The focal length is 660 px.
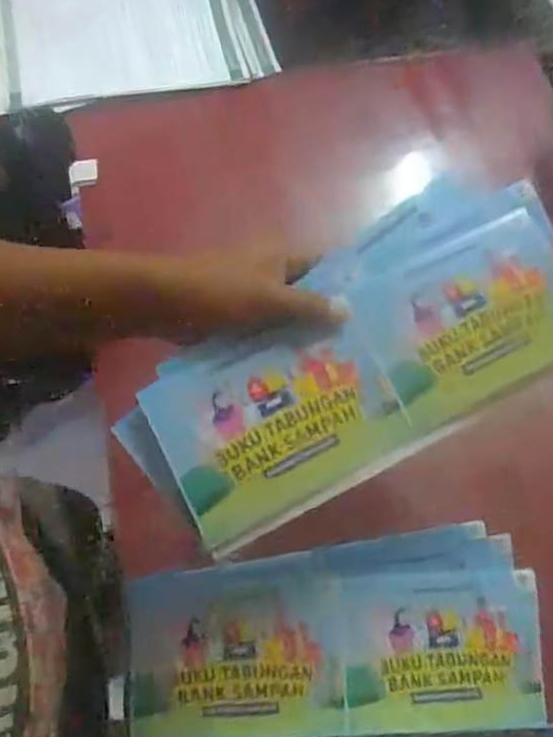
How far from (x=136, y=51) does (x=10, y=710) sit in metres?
0.915

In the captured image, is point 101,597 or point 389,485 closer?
point 101,597

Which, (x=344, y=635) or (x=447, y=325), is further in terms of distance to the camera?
(x=344, y=635)

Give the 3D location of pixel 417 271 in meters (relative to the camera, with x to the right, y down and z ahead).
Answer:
(0.099, -0.069, 0.465)

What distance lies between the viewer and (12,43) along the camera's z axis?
0.962m

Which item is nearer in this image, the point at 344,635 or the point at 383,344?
the point at 383,344

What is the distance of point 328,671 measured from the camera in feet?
1.645

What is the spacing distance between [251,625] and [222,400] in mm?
185

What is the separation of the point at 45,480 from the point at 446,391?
0.277m

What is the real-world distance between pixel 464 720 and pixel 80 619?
11.19 inches

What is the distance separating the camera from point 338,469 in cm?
44.2

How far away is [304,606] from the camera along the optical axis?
0.508 meters

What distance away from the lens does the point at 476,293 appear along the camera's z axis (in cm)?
46.3

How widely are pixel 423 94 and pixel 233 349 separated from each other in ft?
1.863

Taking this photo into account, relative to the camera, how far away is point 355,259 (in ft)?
1.501

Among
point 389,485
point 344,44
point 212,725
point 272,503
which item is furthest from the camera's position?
point 344,44

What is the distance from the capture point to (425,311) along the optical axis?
1.502ft

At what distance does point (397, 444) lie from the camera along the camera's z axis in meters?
0.449

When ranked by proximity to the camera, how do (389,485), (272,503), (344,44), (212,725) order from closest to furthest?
1. (272,503)
2. (212,725)
3. (389,485)
4. (344,44)

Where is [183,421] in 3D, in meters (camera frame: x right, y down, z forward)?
(-0.058, 0.033, 0.421)

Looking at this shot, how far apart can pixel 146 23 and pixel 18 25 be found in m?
0.190

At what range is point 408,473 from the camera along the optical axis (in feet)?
2.171

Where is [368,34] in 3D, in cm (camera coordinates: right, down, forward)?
(18.2, -66.3, 127.2)
